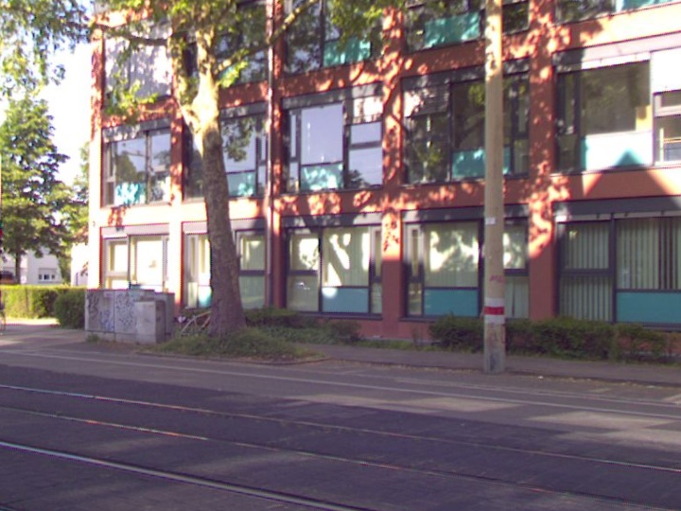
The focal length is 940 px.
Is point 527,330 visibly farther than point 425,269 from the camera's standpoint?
No

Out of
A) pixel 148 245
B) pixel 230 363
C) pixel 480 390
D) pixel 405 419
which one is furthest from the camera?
pixel 148 245

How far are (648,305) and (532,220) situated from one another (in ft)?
9.51

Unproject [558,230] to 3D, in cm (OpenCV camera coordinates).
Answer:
(461, -53, 2195)

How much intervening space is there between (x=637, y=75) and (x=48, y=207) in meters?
29.3

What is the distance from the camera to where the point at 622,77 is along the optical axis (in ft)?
80.4

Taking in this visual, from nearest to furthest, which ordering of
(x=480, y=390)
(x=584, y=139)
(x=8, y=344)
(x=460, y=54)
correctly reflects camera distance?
(x=480, y=390)
(x=584, y=139)
(x=460, y=54)
(x=8, y=344)

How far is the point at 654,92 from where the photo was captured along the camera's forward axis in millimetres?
20764

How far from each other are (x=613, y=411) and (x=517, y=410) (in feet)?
4.42

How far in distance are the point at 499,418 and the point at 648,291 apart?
33.5 feet

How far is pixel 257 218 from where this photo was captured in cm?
2641

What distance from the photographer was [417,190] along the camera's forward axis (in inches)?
931

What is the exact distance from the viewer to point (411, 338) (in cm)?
2359

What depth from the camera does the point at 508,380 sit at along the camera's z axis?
1757 cm

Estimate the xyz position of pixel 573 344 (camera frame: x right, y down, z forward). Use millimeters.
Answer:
(4509, 1736, 20116)

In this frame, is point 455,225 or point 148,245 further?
point 148,245

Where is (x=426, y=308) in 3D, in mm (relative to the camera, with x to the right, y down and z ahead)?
(1968, 1245, 23694)

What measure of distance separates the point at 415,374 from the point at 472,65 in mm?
7967

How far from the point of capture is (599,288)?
21732 mm

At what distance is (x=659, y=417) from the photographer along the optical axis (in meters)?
12.7

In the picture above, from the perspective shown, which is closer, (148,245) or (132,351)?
(132,351)

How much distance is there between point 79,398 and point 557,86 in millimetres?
14205

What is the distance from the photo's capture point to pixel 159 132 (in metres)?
28.9
